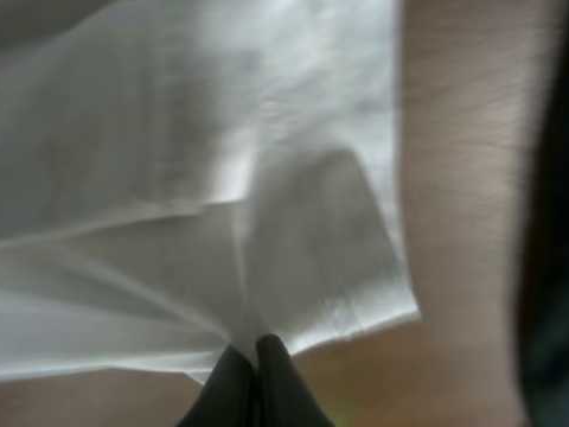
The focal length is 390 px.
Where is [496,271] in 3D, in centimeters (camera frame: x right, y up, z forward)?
(7.5, -2.0, 14.2)

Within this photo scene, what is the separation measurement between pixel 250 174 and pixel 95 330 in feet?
0.33

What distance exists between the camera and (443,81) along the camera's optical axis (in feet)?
0.34

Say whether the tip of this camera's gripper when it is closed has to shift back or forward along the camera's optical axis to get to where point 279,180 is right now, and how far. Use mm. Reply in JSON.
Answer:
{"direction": "forward", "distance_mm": 27}

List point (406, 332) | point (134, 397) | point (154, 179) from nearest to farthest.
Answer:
point (154, 179) → point (406, 332) → point (134, 397)

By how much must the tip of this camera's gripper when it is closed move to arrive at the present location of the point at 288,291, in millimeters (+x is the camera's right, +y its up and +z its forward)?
(9, 5, 53)

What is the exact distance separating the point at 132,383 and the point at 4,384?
0.231 feet

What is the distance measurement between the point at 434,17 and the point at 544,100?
0.04 metres

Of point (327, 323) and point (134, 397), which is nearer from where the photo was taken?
point (327, 323)

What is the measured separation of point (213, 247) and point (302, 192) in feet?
0.13

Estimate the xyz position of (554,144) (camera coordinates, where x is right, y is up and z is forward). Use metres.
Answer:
(0.074, 0.019, 0.111)

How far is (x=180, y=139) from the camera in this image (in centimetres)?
11.2

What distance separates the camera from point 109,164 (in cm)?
11.4

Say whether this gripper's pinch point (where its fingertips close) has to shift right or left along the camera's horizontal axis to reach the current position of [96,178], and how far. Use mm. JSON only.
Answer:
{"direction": "left", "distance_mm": 52}

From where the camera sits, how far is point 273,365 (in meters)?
0.07

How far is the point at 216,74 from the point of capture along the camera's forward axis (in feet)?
0.33

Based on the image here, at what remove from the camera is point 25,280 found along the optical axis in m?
0.14

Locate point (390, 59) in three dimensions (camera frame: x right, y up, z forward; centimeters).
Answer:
(2.7, 3.9, 9.9)

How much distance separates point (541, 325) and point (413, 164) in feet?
0.30

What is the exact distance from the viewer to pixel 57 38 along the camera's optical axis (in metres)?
0.09

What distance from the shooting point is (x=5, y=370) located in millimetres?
179

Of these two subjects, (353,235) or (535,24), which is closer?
(535,24)

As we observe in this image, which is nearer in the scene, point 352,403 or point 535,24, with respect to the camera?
point 535,24

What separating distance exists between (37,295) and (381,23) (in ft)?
0.52

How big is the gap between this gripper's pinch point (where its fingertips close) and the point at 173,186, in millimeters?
57

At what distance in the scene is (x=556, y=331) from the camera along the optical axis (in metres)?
0.16

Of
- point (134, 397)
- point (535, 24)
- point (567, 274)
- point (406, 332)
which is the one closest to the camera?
point (535, 24)
